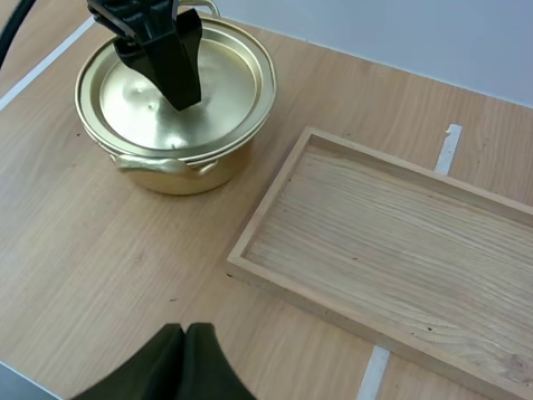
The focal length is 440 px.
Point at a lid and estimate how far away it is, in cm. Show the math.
Position in the image: (125, 114)
Edges: (82, 120), (272, 70)
Apparent size = sqrt((272 - 82)**2 + (120 - 70)**2) = 196 px
Physical size ~ 16.6 cm
Depth = focal length * physical size / apparent size = 440 * 16.6 / 196 = 37.3 cm
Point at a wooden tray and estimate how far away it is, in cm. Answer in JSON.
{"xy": [465, 279], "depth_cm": 34.2}
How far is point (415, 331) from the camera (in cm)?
32.2
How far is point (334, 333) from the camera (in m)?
0.330
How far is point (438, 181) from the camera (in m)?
0.375
